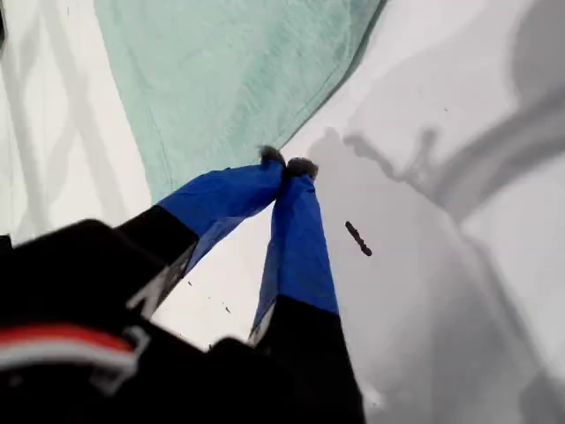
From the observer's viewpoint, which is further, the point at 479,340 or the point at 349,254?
the point at 349,254

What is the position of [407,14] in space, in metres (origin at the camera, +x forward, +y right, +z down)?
(0.171, 0.050, -0.077)

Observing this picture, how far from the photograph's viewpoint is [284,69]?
0.674ft

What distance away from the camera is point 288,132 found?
214 millimetres

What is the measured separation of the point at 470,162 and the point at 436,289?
5.2 cm

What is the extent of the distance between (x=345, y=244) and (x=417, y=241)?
0.035 meters

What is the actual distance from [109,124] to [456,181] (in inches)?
11.03

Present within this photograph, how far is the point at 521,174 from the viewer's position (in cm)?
15.1

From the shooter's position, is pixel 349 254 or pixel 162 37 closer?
pixel 349 254

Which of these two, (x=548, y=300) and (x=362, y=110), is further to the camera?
(x=362, y=110)

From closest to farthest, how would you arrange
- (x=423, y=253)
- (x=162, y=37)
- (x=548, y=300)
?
(x=548, y=300)
(x=423, y=253)
(x=162, y=37)

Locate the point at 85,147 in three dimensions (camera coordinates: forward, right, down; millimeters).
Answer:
(382, -171, -56)

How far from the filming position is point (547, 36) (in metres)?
0.141

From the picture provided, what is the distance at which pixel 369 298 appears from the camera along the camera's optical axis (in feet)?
0.647

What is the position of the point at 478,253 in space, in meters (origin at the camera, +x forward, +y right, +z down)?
(0.163, 0.074, 0.016)

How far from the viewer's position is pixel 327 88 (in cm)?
19.6

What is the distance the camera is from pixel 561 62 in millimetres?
139

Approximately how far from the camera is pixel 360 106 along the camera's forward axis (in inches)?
7.43

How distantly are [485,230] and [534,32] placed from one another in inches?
2.69

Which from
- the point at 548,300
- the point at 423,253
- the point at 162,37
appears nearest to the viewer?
the point at 548,300

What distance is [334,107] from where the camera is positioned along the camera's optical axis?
7.80 inches

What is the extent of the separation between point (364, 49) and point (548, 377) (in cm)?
14.3

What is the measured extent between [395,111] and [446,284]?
0.073 meters
